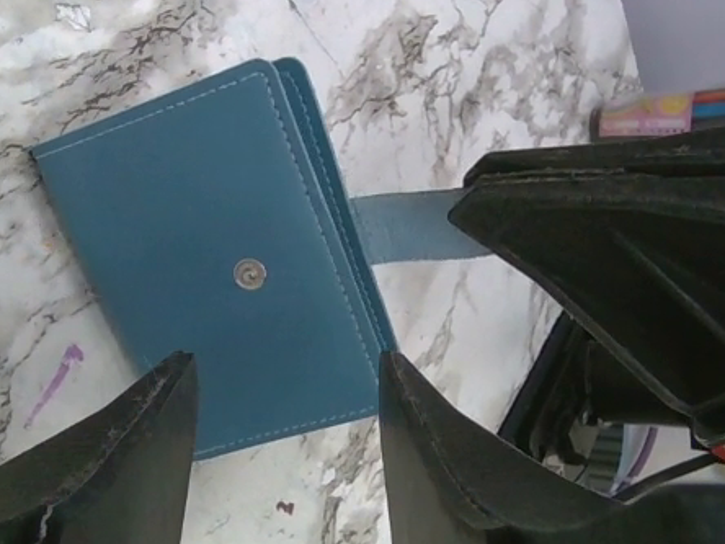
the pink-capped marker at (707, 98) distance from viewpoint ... 47.9 cm
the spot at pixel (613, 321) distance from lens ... 18.1 cm
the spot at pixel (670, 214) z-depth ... 15.6 cm
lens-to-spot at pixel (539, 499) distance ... 7.5 cm
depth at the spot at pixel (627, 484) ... 54.0 cm
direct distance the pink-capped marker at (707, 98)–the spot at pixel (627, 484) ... 28.2 cm
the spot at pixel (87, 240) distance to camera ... 19.4 cm
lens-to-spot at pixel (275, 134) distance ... 18.0 cm
